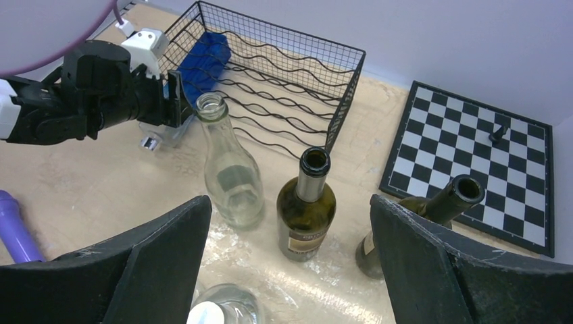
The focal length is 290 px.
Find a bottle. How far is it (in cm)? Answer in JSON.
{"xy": [305, 200], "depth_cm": 31.9}
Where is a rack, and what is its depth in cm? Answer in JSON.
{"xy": [287, 81], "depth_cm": 70.5}
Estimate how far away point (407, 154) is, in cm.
59.7
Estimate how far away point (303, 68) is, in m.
0.726
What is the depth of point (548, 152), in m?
0.613
